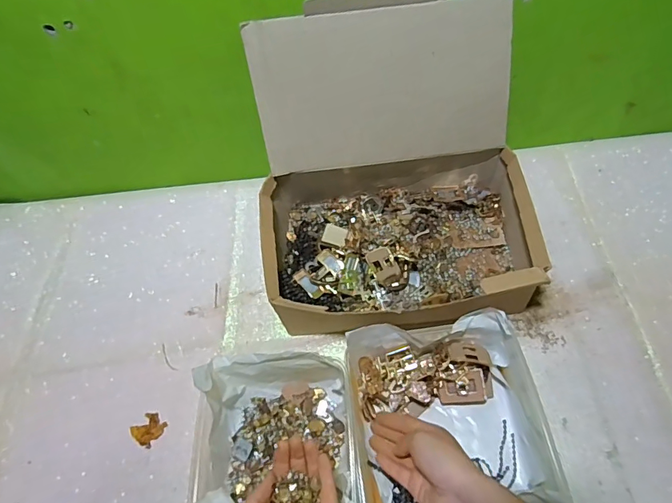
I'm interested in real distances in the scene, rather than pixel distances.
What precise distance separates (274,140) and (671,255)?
551 millimetres

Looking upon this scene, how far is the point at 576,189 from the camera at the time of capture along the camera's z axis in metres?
0.632

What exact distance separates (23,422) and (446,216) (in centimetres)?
60.2

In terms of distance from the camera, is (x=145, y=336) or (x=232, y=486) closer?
(x=232, y=486)

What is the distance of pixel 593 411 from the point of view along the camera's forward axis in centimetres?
50.0

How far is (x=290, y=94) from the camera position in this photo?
528 millimetres

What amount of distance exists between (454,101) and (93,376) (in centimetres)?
57.8

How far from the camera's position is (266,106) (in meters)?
0.534

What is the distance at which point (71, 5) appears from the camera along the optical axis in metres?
0.463

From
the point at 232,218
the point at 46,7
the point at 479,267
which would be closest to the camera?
the point at 46,7

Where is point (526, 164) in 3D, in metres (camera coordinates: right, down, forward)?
(0.307, -0.142, 0.667)

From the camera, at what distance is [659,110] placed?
64.8 centimetres

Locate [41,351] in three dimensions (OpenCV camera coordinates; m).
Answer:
(-0.387, 0.127, 0.629)

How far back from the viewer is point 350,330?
49.4 cm

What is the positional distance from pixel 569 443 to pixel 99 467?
1.744ft

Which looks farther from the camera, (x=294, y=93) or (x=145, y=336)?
(x=145, y=336)

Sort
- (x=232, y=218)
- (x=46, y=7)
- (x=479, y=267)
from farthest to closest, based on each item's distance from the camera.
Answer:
1. (x=232, y=218)
2. (x=479, y=267)
3. (x=46, y=7)

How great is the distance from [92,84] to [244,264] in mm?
304

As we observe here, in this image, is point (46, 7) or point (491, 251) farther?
point (491, 251)

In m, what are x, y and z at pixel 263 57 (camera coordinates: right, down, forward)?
(-0.084, -0.231, 0.501)

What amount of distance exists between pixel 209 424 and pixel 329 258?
227mm

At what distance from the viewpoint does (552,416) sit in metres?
0.505

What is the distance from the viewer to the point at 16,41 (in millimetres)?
504
